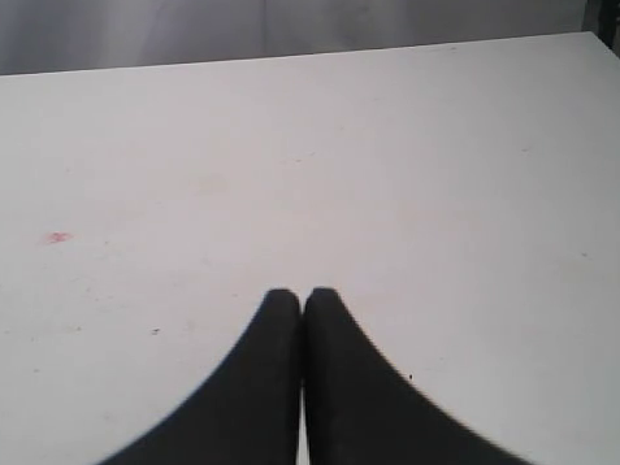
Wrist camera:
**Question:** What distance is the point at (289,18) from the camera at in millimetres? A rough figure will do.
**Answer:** 785 mm

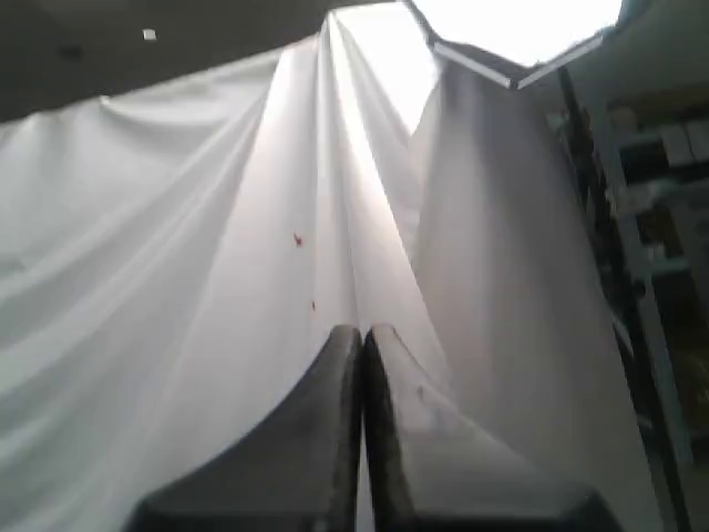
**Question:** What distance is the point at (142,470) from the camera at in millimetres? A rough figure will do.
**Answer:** 817 mm

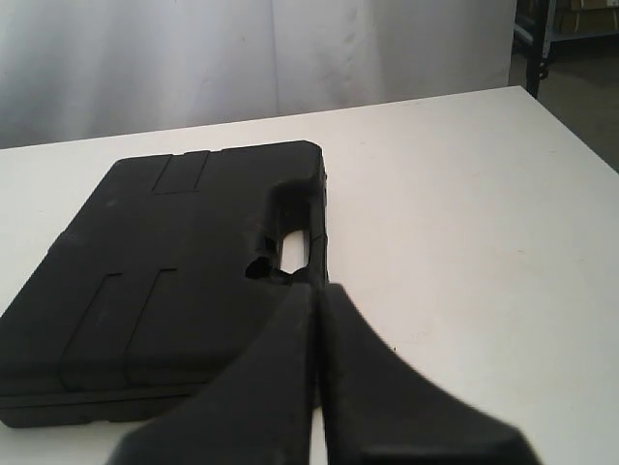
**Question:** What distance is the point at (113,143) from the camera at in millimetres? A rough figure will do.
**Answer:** 658 mm

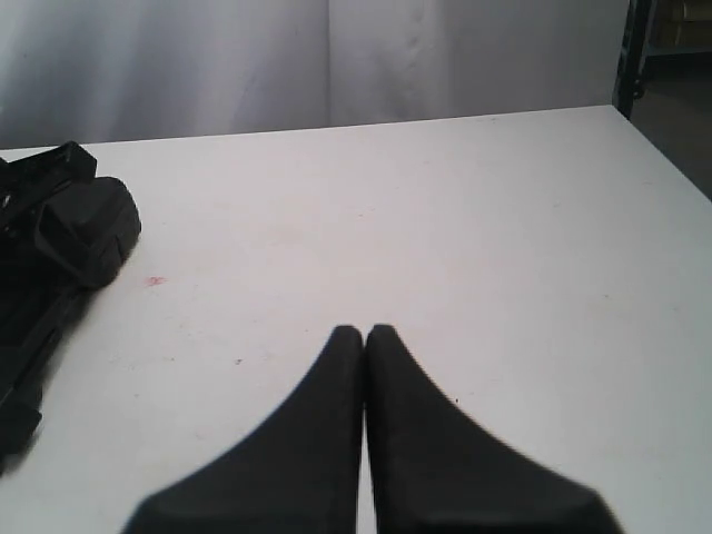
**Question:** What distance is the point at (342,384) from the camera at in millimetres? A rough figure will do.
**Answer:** 89 mm

